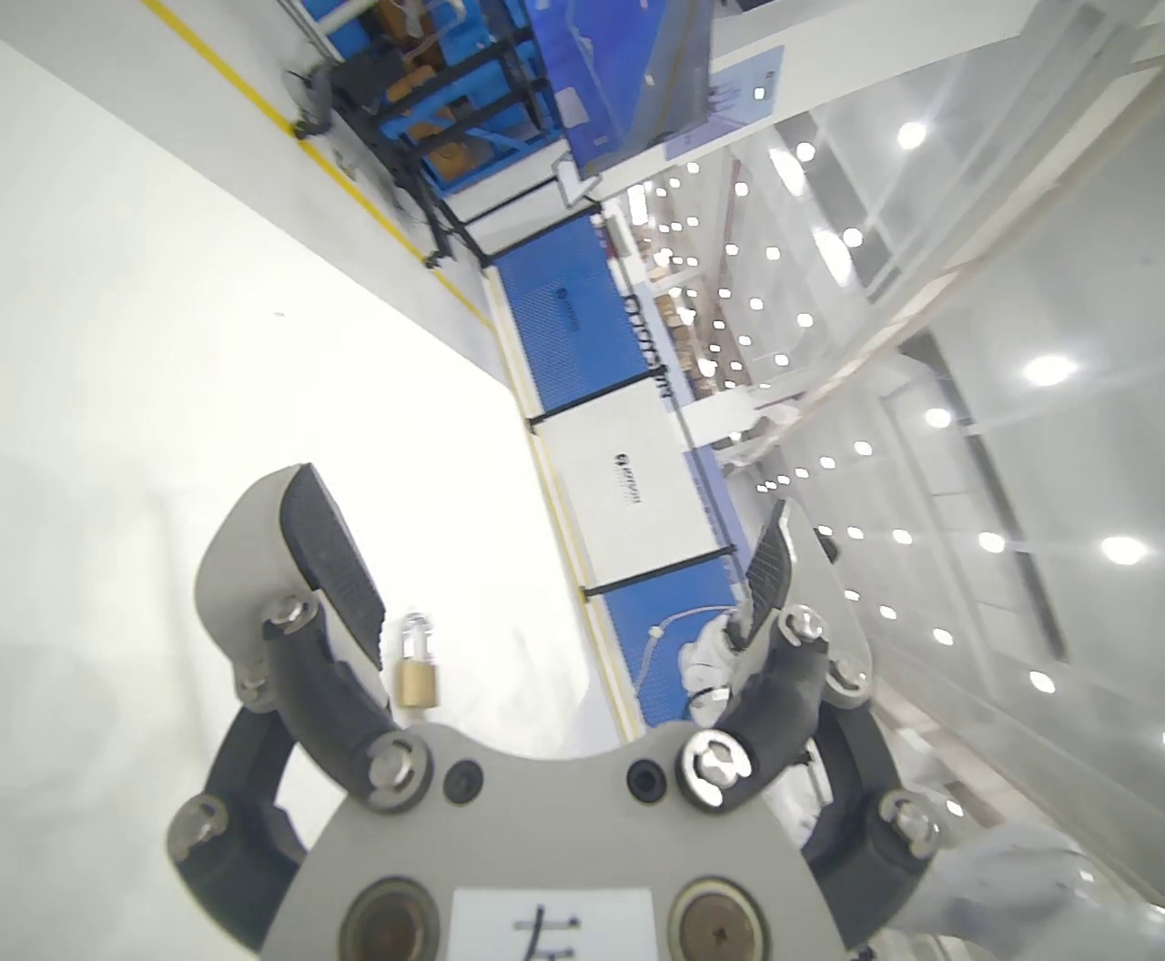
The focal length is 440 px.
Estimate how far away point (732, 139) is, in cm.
316.7
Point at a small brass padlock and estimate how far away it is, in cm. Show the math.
Position in the image: (414, 669)
Endpoints: (416, 612), (416, 709)
Apparent size = 709 − 612 = 97 px
Physical size ≈ 7.8 cm
Distance from the camera = focal length × physical size / apparent size = 440 × 7.8 / 97 = 35.4 cm
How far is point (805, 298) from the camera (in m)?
8.47
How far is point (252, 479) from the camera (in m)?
0.27
